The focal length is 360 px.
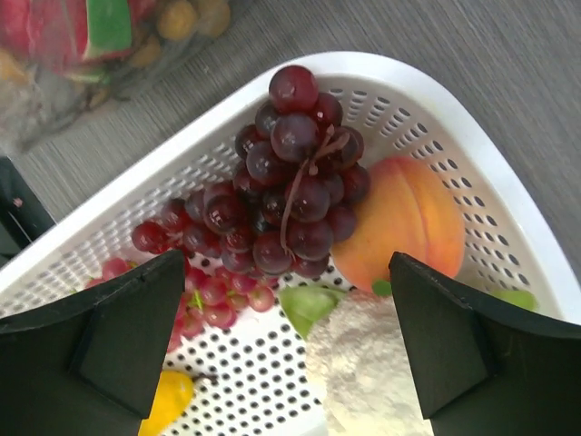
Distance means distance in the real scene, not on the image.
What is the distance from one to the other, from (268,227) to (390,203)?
6.3 cm

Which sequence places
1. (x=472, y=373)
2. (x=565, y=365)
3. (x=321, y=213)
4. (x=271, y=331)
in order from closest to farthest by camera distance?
1. (x=565, y=365)
2. (x=472, y=373)
3. (x=321, y=213)
4. (x=271, y=331)

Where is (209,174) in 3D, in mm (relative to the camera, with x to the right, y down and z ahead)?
(-48, -25, 205)

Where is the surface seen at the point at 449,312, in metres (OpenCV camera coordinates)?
(0.041, 0.025, 0.093)

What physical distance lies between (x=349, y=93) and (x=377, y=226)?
66 millimetres

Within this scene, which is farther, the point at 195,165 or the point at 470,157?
the point at 195,165

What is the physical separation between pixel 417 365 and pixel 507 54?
0.21m

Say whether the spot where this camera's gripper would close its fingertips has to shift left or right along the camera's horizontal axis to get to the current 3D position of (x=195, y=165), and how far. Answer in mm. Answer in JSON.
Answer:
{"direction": "left", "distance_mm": 49}

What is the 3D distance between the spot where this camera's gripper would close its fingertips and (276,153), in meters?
0.04

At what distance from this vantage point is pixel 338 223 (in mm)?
166

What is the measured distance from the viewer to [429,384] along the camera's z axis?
0.11m

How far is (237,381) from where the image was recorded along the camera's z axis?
282mm

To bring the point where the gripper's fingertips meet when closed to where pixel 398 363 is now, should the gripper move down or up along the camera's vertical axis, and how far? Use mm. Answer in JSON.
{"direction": "down", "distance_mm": 53}

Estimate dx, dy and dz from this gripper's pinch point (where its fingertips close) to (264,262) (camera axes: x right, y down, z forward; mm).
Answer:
(-10, 4, 21)

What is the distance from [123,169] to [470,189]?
24.2cm

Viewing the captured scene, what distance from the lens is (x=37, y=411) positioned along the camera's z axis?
0.223 ft

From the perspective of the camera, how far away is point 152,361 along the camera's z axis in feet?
0.38

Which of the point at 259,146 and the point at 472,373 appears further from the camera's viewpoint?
the point at 259,146

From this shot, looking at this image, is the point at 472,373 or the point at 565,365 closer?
the point at 565,365

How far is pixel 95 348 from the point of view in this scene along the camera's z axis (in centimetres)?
8.3

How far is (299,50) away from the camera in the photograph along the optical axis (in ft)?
0.79

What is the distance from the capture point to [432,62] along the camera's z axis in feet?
0.76

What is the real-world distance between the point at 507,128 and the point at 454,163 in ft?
0.29

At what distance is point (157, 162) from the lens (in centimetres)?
17.7

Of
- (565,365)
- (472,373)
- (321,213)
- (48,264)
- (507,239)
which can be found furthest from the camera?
(48,264)

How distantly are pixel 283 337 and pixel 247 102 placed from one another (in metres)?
0.18

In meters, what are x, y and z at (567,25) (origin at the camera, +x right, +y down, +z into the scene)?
(0.170, -0.118, 0.218)
